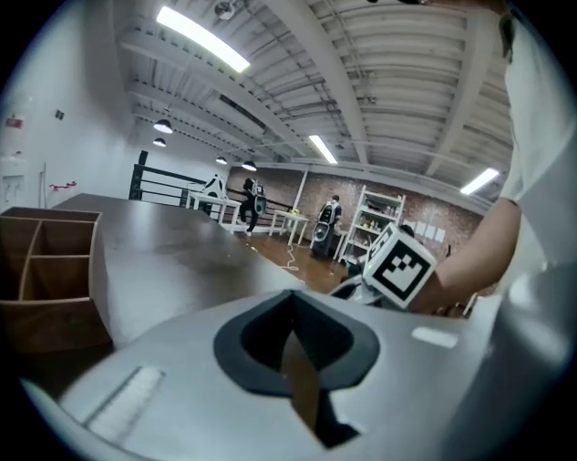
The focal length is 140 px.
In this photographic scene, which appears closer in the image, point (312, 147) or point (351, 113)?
point (351, 113)

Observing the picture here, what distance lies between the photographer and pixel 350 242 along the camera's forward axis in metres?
3.21

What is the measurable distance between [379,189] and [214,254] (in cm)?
407.0

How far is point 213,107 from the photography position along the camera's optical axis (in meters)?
2.11

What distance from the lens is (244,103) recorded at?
1977 millimetres

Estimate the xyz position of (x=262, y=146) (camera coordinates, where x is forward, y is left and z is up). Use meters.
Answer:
(3.731, 0.778, 2.569)

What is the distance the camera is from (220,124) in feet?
10.08

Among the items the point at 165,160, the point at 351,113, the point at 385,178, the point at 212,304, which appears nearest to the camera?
the point at 212,304

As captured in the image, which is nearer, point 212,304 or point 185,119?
point 212,304

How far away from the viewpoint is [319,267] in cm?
261.9

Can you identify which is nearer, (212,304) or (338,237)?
(212,304)

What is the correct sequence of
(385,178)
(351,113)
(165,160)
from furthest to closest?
(165,160) → (385,178) → (351,113)

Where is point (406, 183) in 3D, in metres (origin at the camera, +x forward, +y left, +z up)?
(2.811, -3.057, 1.193)

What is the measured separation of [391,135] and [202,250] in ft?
11.07

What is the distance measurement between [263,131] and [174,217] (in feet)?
12.40

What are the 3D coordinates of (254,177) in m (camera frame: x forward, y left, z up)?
(5.156, 1.346, 2.125)

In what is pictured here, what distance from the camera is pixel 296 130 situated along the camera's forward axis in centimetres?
307.2

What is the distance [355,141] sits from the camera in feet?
7.21

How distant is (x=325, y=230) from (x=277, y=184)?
2554 millimetres

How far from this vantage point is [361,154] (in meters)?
2.63

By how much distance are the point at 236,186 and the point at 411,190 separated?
601.4 centimetres

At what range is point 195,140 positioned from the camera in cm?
420.4

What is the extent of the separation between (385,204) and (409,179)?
0.99 m
